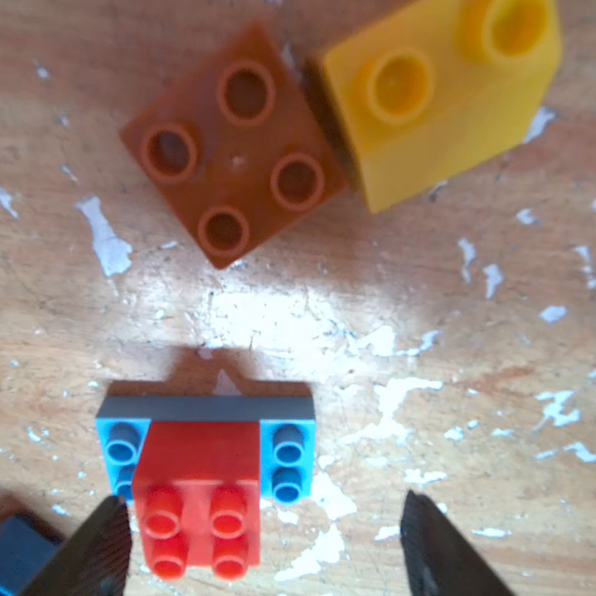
Tell me how to nudge the arm so it's aiming right at the yellow brick at (447, 94).
Right by 28 mm / up by 84 mm
The brown square brick at (233, 152) — how far ahead of the fingertips along the approach axis?
14 mm
Tell me how to nudge the arm so it's aiming right at the brown square brick at (233, 152).
Left by 5 mm / up by 74 mm
Please say whether the red square studded brick at (197, 498) lies to the right of the robot's hand. (yes/no)
No
Distance, please: fingertips to the light blue flat plate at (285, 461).
23 mm
